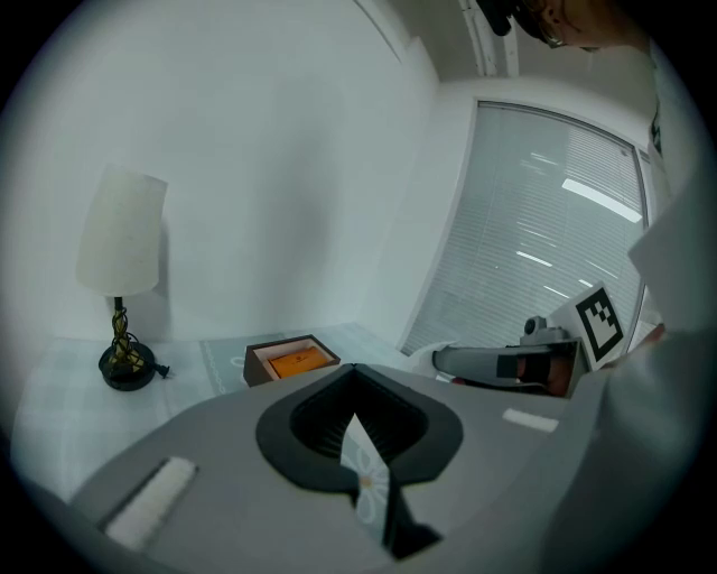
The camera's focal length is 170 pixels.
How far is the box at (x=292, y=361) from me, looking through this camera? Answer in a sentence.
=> The box at (x=292, y=361) has a depth from the camera of 364 millimetres.
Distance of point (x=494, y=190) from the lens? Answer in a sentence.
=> Point (x=494, y=190) sits 649 millimetres from the camera.
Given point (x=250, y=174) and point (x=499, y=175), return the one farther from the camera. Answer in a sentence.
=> Comparing how far point (x=250, y=174) and point (x=499, y=175) are from the camera, the farther is point (x=499, y=175).
